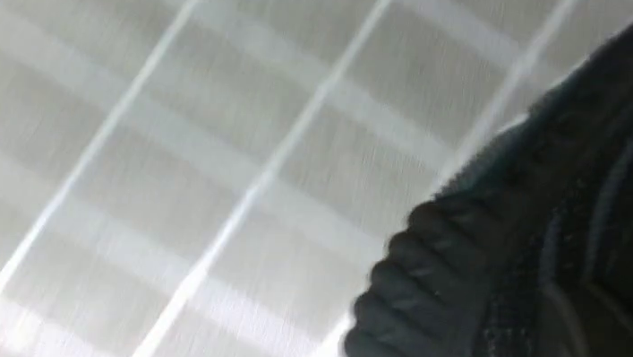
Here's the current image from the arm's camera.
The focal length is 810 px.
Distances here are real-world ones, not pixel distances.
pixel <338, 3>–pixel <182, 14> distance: 5 centimetres
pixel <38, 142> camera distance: 24 centimetres
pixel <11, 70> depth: 24 centimetres
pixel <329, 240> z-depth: 25 centimetres
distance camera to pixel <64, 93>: 24 centimetres
